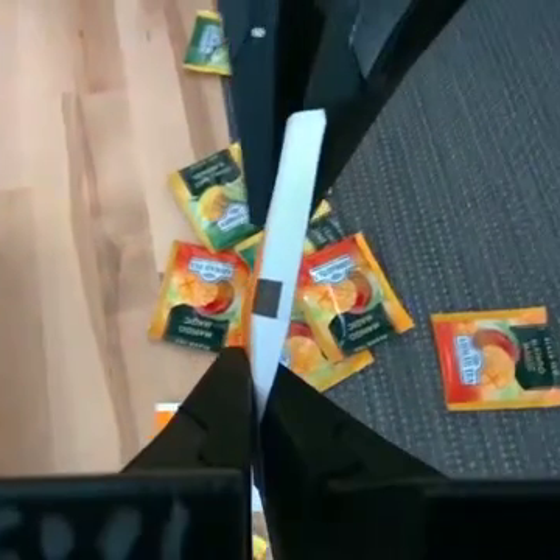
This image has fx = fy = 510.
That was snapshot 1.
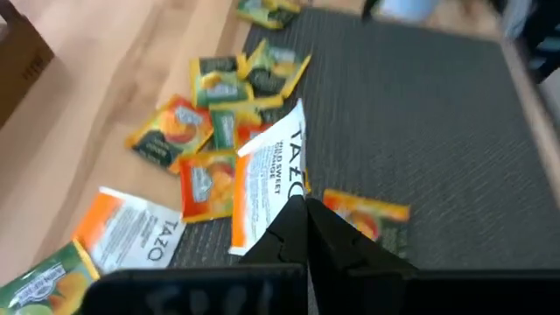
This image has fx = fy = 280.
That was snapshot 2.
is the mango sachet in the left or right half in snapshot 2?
left
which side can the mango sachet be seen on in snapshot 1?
right
